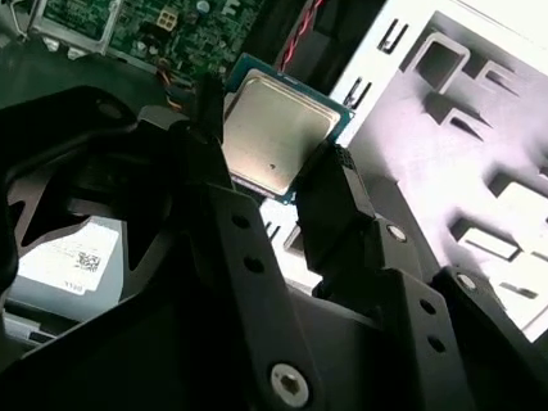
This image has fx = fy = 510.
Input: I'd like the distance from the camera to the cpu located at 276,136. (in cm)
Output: around 15.3 cm
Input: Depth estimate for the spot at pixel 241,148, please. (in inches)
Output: around 6.0 in
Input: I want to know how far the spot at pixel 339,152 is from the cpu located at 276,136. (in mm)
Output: around 19 mm
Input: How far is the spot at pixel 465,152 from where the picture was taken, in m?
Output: around 0.385 m
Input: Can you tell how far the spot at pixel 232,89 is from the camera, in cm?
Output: around 14.1 cm
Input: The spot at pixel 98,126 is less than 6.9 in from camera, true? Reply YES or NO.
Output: YES
